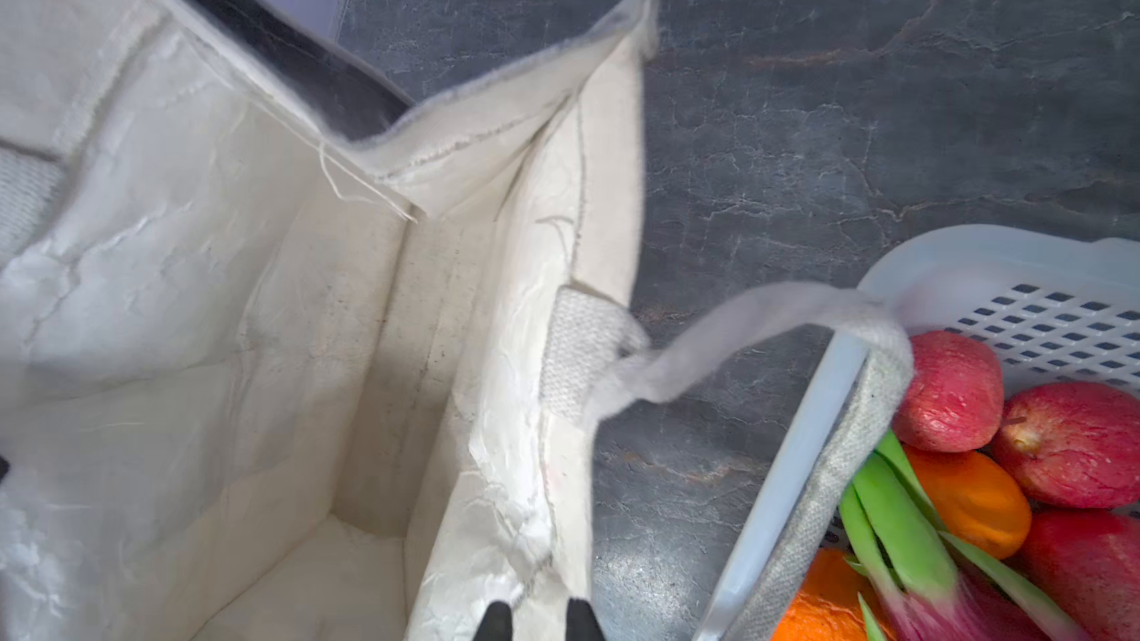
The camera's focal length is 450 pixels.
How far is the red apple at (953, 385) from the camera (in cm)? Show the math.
True size ≈ 5.4 cm
Opposite edges: (940, 451), (964, 337)
Apparent size = √((964 − 940)² + (451 − 337)²) = 116 px
Distance from the camera = focal length × true size / apparent size = 450 × 5.4 / 116 = 20.9 cm
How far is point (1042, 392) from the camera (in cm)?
21.0
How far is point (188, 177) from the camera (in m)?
0.163
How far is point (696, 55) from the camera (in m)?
0.318
